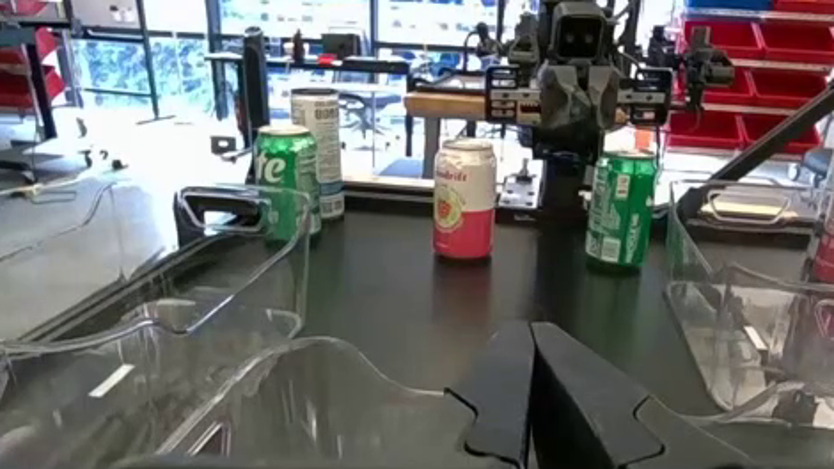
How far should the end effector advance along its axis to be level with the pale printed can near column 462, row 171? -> 0.389 m from the fingertips.
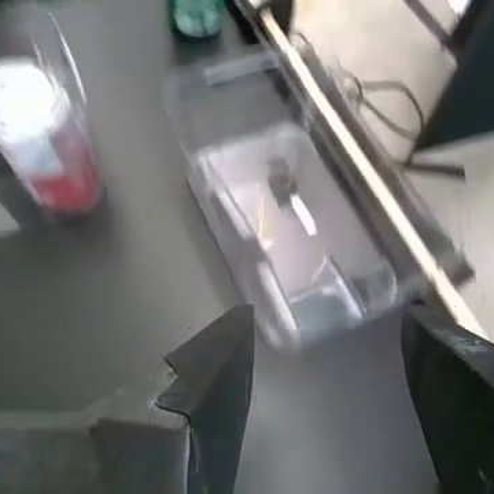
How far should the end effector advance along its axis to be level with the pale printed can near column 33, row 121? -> 0.241 m from the fingertips.
